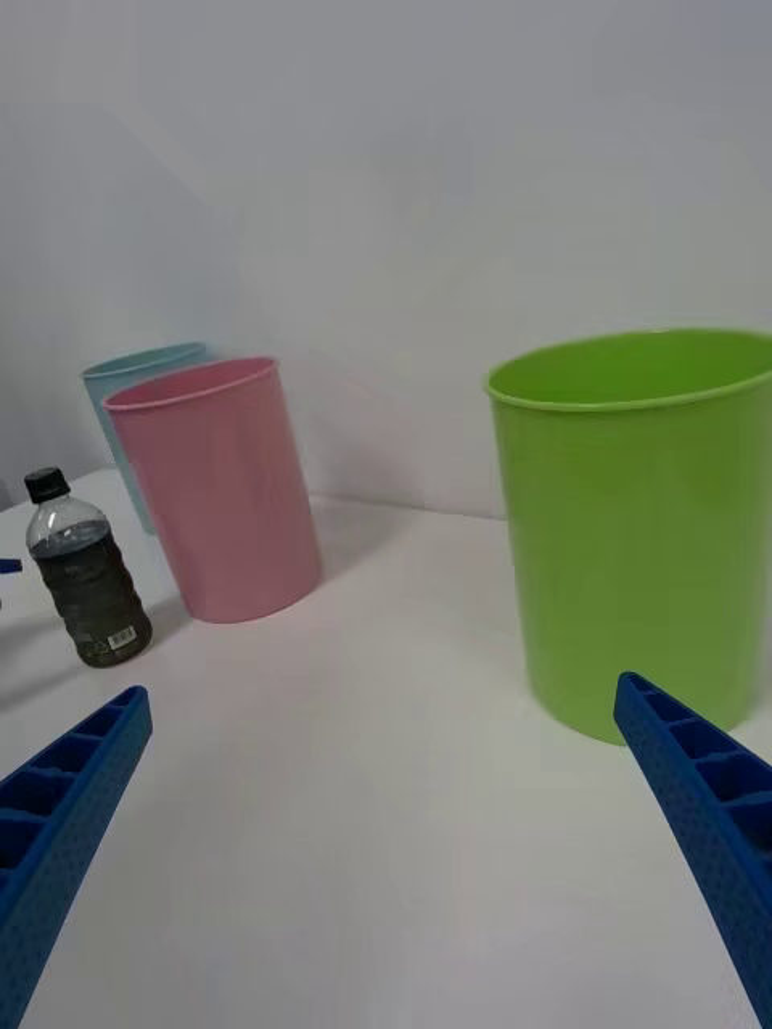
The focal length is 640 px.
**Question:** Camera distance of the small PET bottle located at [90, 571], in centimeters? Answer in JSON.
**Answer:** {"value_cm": 51.2}

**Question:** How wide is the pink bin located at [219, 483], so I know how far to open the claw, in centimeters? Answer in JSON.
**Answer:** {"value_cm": 13.7}

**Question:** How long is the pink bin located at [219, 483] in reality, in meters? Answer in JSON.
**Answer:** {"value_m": 0.260}

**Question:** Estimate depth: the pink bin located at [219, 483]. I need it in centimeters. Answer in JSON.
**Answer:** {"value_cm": 51.9}

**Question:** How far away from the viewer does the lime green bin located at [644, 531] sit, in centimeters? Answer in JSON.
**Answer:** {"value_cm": 30.1}

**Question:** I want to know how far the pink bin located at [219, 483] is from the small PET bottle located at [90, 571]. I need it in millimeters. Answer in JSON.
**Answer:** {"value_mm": 126}

